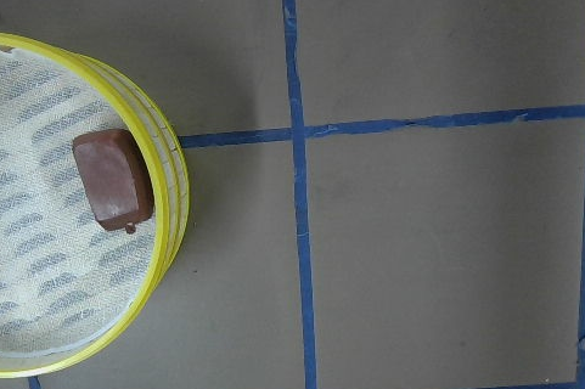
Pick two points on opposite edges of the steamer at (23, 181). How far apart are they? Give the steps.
Real span ≈ 21.5 cm
Endpoints: (23, 37), (23, 376)
Apparent span = 376 - 37 = 339 px
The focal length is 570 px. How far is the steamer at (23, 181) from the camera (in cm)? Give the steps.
Depth = focal length × real span / apparent span = 570 × 21.5 / 339 = 36.2 cm
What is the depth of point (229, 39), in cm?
44.4
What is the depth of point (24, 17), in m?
0.444
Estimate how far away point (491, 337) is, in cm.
48.8
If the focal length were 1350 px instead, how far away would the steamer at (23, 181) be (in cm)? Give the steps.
Depth = focal length × real span / apparent span = 1350 × 21.5 / 339 = 85.6 cm
